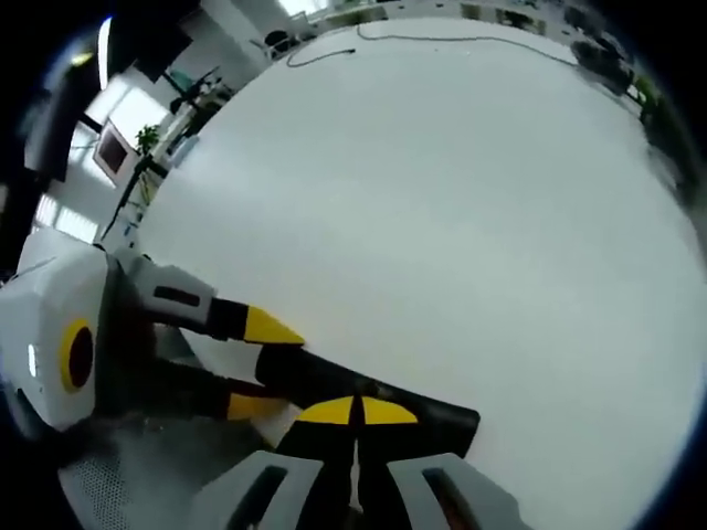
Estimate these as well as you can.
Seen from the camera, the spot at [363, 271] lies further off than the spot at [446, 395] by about 42 millimeters.
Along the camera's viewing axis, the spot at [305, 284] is 177 millimeters out.
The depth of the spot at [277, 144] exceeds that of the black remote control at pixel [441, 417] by 155 millimeters.
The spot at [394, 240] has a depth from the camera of 161 millimeters.
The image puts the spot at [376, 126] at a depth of 205 millimeters.
